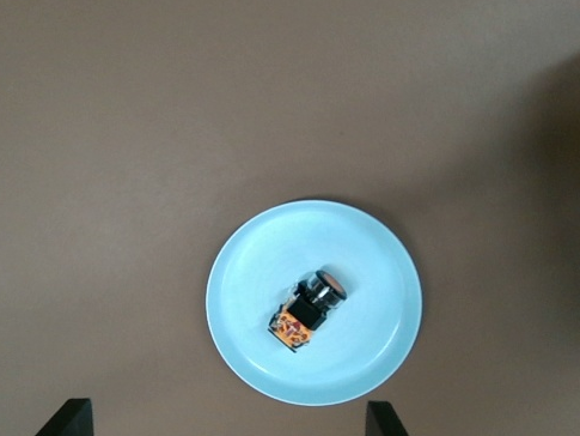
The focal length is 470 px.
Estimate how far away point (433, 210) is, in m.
0.391
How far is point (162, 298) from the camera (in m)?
0.430
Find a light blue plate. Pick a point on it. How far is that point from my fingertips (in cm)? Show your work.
Where the fingertips would meet: at (229, 426), depth ≈ 16.4 cm
Light blue plate: at (298, 238), depth ≈ 39.7 cm
Forward = object depth − fingertip depth = 39.7 − 16.4 = 23.3 cm
Right of the fingertips ≈ 4.4 cm
Down from the fingertips ≈ -7.2 cm
Total distance = √(forward² + right² + down²) = √(23.3² + 4.4² + (-7.2)²) = 24.8 cm
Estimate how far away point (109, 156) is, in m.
0.408
